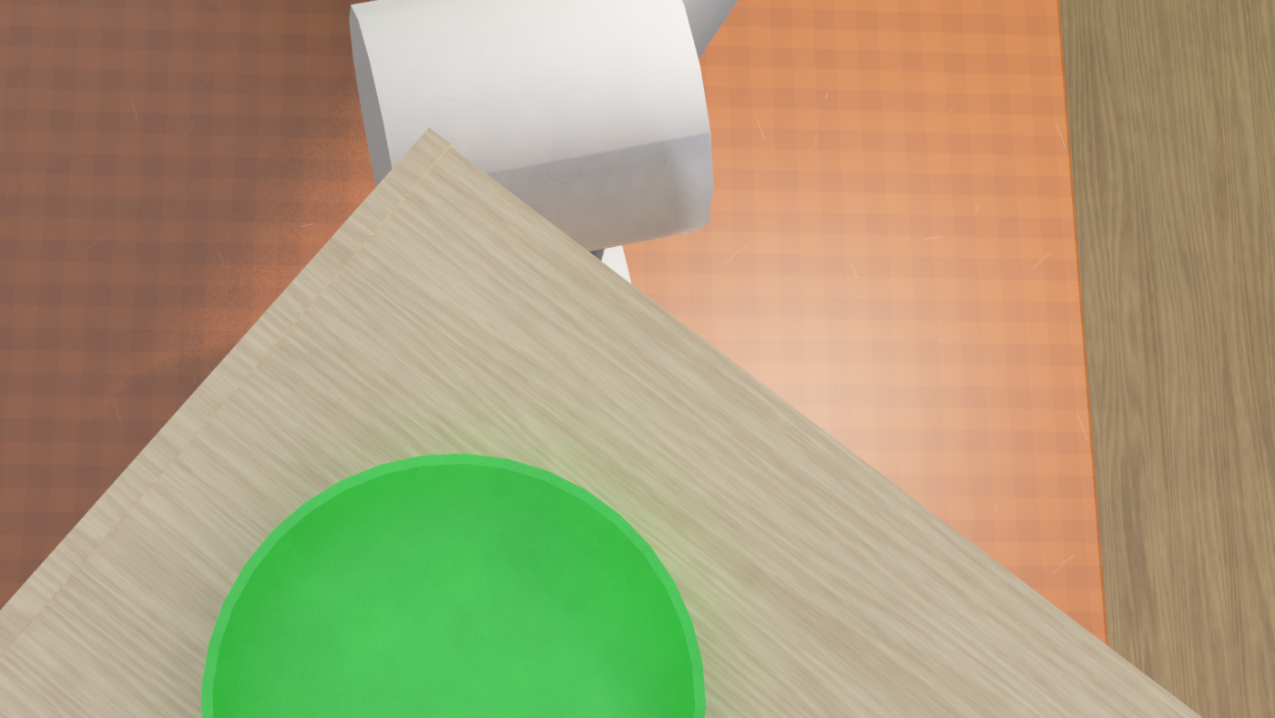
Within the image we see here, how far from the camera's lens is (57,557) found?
2.117 ft

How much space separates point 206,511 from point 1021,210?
71.1 cm

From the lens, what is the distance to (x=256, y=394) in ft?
2.183

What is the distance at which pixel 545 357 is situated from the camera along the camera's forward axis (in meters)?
0.677

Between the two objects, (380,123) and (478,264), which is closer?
(478,264)

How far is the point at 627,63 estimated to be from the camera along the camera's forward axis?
0.816m

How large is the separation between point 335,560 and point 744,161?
0.656 meters

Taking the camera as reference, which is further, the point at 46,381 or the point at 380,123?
the point at 46,381

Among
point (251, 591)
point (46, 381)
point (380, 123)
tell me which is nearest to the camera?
point (251, 591)

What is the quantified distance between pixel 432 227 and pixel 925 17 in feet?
2.196

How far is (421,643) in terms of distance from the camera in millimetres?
644

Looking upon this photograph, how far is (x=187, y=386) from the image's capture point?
1.192 m

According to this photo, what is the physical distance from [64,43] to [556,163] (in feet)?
1.710

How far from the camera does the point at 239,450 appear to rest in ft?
2.165

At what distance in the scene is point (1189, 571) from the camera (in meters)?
2.134

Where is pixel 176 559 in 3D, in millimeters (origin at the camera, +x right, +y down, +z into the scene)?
(-130, 56, 649)

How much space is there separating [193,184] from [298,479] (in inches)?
23.49

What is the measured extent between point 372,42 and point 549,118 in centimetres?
6.8

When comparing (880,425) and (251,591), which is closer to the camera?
(251,591)

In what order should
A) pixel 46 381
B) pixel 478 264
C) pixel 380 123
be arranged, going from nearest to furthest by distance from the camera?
pixel 478 264, pixel 380 123, pixel 46 381

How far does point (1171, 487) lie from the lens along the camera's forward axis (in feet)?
7.076

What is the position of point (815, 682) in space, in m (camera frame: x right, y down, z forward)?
(0.051, 0.092, 0.656)

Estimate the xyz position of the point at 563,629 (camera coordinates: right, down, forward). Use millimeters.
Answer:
(-21, 76, 649)
